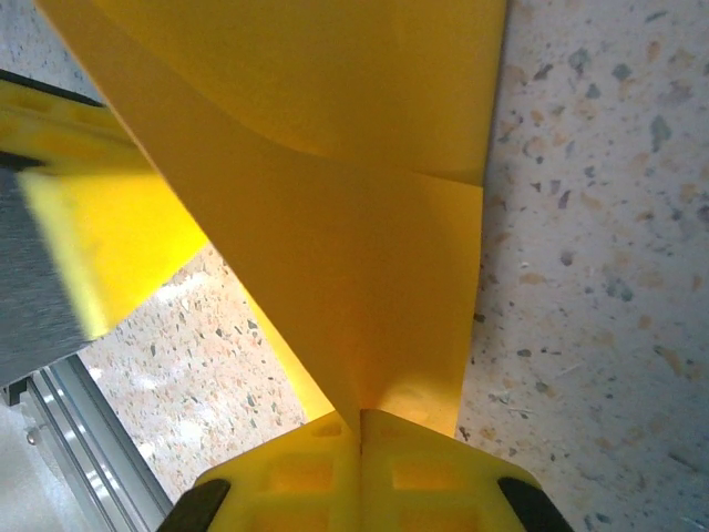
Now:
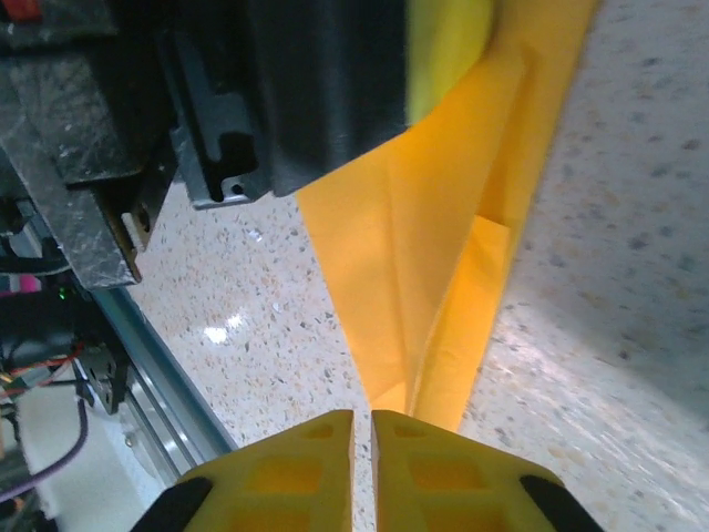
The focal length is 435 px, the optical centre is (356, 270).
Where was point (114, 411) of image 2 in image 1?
[15, 402]
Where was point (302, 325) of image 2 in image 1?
[219, 333]
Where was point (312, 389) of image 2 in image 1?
[233, 417]
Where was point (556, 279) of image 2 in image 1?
[609, 320]
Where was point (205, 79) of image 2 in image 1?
out of view
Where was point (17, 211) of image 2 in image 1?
moved
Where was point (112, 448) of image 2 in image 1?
[17, 441]
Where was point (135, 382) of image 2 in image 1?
[36, 369]
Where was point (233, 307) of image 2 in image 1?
hidden
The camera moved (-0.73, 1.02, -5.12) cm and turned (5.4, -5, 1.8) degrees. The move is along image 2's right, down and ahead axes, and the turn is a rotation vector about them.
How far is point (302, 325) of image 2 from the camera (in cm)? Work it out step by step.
Match in image 1: (219, 333)
Lens distortion: small
With the camera's turn undone = (219, 333) rotated by (-5.4, 5, -1.8) degrees = (260, 377)
Disparity in y = 377 − 325 = 52 px
Pixels from centre = 377 − 270 = 107 px
Depth = (focal length × move down − pixels from centre × move ahead) ÷ disparity = (435 × 1.02 − 107 × (-5.12)) ÷ 52 = (443.7 − (-547.84)) ÷ 52 = 991.54 ÷ 52 = 19.1 cm
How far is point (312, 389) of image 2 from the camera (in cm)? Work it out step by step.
Match in image 1: (233, 417)
Lens distortion: small
With the camera's turn undone = (233, 417) rotated by (-5.4, 5, -1.8) degrees = (275, 464)
Disparity in y = 464 − 389 = 75 px
Pixels from centre = 464 − 270 = 194 px
Depth = (focal length × move down − pixels from centre × move ahead) ÷ disparity = (435 × 1.02 − 194 × (-5.12)) ÷ 75 = (443.7 − (-993.28)) ÷ 75 = 1436.98 ÷ 75 = 19.2 cm
